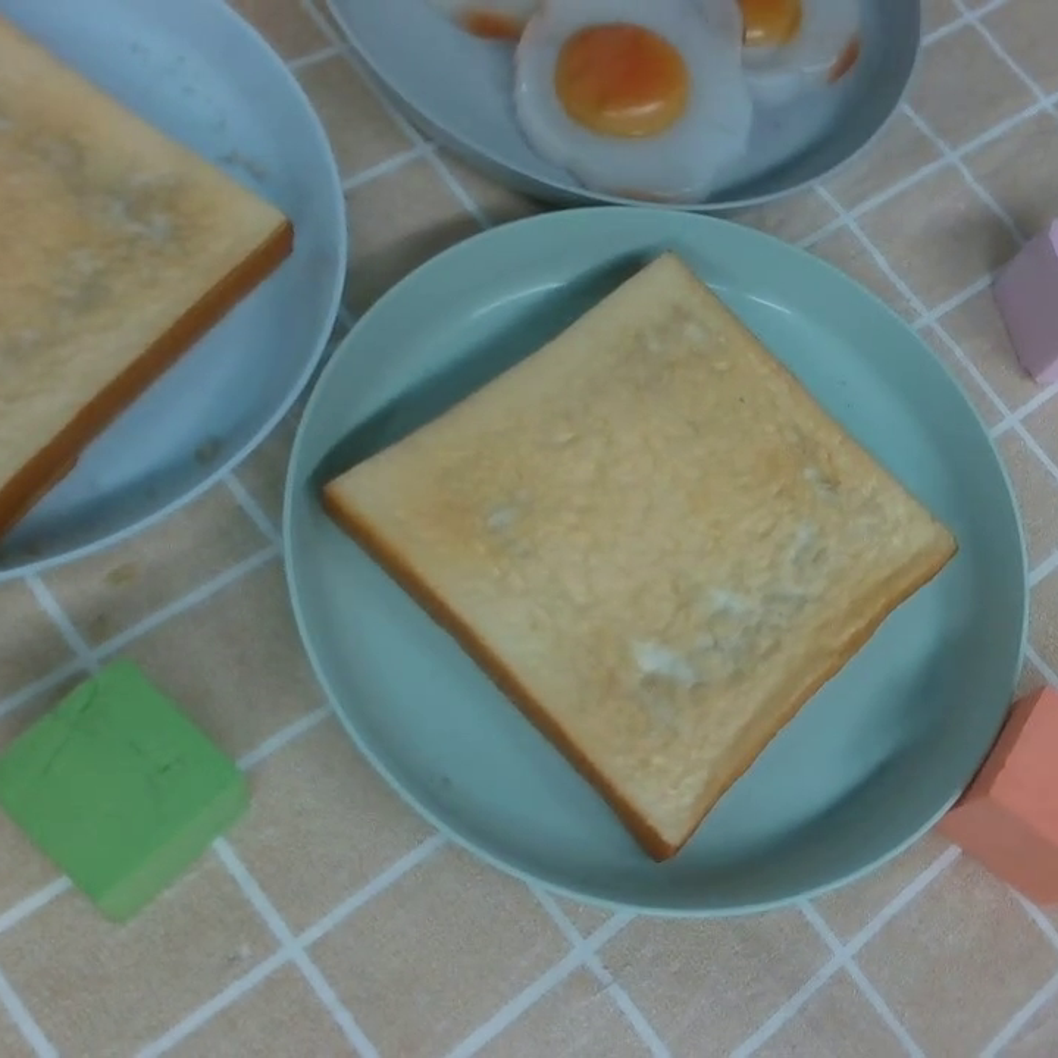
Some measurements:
(1) Quick one: is the mint-green empty plate near [942, 441] under 0.3 m wide? (Y/N)
Solution: Y.
(2) Would you mind estimating how wide the green block near [113, 786] is? I need it in m.
Solution: 0.042 m.
(3) The green block near [113, 786] — depth? I need it in m.
Solution: 0.255 m.
(4) Distance, the mint-green empty plate near [942, 441] to the orange-red block near [1048, 794]? I need it in m.
Solution: 0.106 m.
